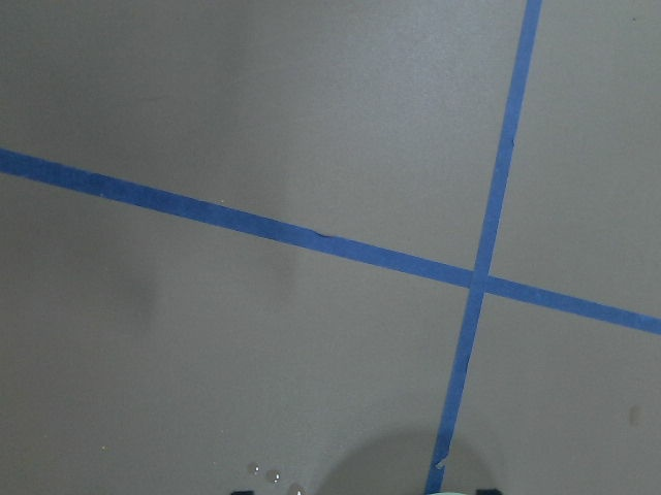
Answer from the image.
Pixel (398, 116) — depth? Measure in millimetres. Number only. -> 258
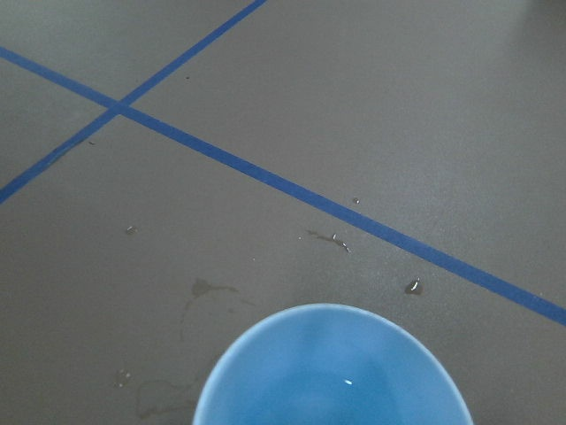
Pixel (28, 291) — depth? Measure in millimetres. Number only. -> 219
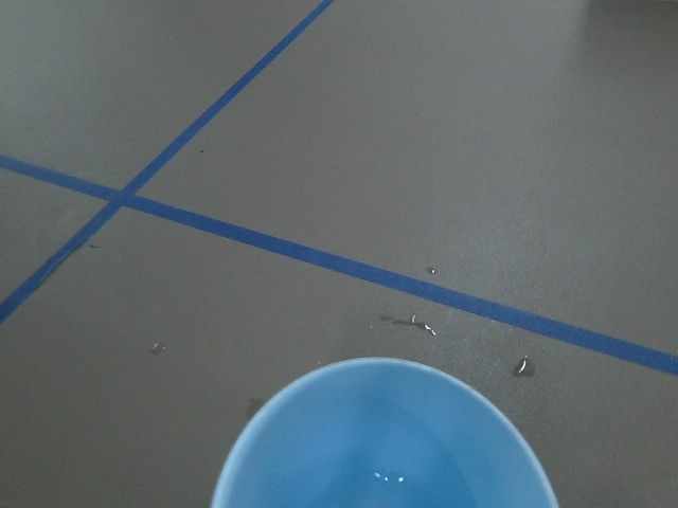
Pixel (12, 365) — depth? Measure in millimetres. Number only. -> 225
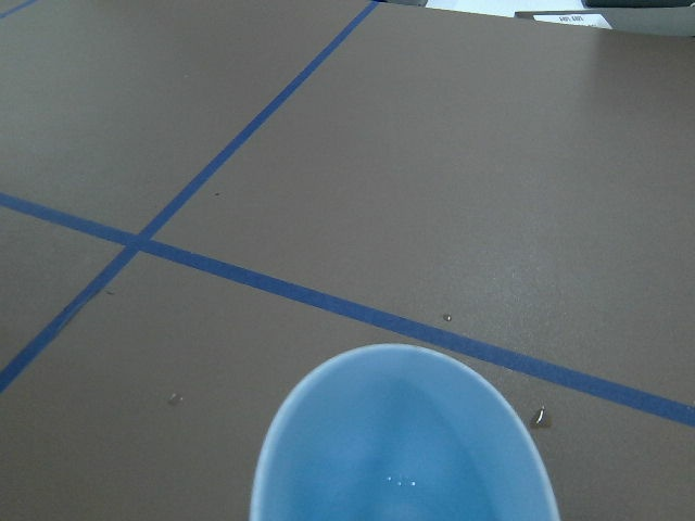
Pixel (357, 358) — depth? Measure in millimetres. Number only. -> 153
